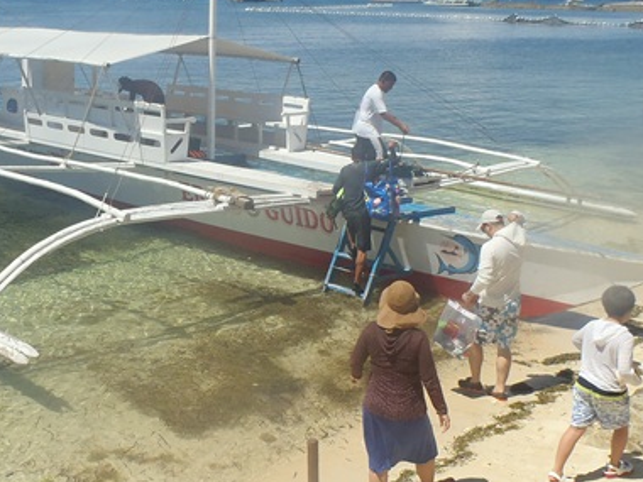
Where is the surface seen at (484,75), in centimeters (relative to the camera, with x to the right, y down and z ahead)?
(912, -940, 4428)

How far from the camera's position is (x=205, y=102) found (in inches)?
596

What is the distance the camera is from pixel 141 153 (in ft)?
42.5

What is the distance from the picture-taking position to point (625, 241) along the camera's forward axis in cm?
1427

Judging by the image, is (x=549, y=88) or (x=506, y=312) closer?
(x=506, y=312)

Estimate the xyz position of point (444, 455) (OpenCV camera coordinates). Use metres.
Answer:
(1.05, 1.86, 6.91)

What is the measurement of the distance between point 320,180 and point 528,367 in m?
6.53

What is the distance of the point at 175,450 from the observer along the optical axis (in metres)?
7.21

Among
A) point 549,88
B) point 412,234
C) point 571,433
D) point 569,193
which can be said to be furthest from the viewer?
point 549,88

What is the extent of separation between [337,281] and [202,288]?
2021 mm

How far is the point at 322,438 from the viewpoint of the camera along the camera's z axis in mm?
7509

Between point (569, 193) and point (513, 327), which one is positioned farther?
point (569, 193)

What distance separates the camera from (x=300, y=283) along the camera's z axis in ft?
38.2

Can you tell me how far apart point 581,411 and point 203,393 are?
3.97 meters

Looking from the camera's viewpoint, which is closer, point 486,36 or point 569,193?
point 569,193

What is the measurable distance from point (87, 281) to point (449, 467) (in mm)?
6769

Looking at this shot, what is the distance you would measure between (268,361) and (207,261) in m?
3.84

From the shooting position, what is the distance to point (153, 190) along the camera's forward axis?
532 inches

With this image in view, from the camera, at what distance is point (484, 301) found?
25.1 ft

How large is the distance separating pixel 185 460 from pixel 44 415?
5.69ft

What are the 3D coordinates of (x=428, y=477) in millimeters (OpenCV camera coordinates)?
(779, 1751, 5886)

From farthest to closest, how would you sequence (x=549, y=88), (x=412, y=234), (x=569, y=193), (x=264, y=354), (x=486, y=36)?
1. (x=486, y=36)
2. (x=549, y=88)
3. (x=569, y=193)
4. (x=412, y=234)
5. (x=264, y=354)

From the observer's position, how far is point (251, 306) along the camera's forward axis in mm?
10636
